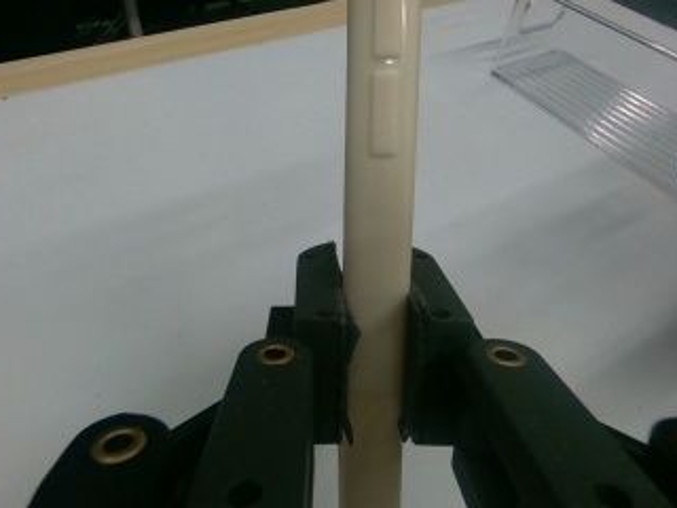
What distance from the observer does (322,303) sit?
0.084 meters

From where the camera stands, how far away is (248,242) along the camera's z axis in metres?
0.253

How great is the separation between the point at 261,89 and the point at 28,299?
0.219 m

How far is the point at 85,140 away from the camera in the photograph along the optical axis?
296 mm

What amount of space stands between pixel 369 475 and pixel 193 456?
4.0cm

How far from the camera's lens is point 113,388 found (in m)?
0.195

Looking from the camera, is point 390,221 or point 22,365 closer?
point 390,221

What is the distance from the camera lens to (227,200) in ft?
0.892

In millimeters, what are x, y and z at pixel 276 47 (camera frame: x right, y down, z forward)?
(-54, -177, 392)

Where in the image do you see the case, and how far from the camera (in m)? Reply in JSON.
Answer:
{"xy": [379, 159], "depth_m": 0.081}

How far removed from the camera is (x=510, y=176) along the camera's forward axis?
0.309 meters

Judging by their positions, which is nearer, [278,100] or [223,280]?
[223,280]

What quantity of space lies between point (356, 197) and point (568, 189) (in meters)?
0.269

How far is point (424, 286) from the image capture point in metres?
0.090

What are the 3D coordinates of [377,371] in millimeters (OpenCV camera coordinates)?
(7, 22, 87)

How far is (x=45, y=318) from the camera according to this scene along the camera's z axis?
212 millimetres

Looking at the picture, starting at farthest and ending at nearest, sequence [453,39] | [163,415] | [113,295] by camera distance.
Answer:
[453,39]
[113,295]
[163,415]

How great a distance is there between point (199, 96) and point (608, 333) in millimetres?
304
